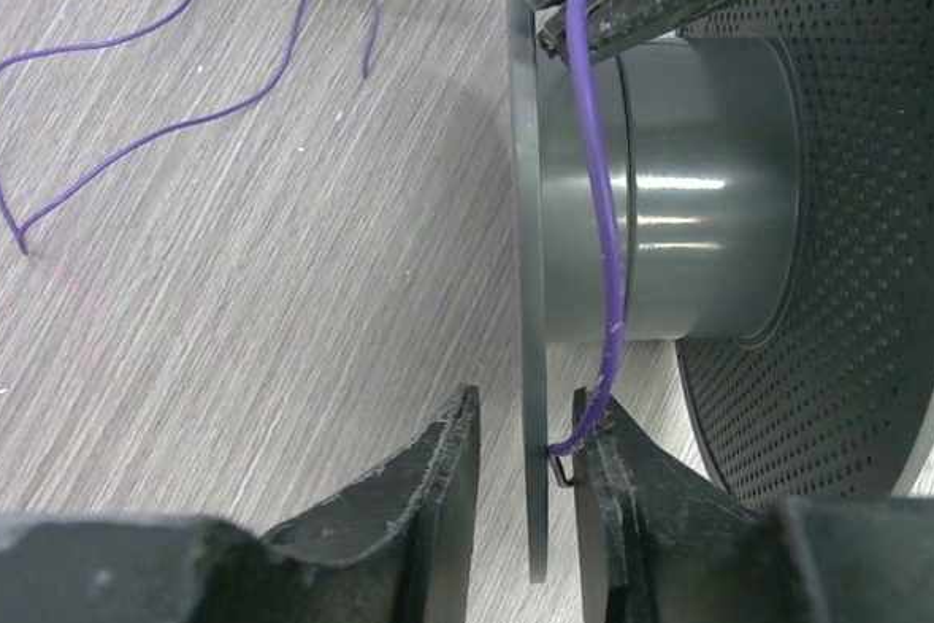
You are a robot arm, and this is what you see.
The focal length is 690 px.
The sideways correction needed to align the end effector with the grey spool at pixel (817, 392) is 6 cm to the right.
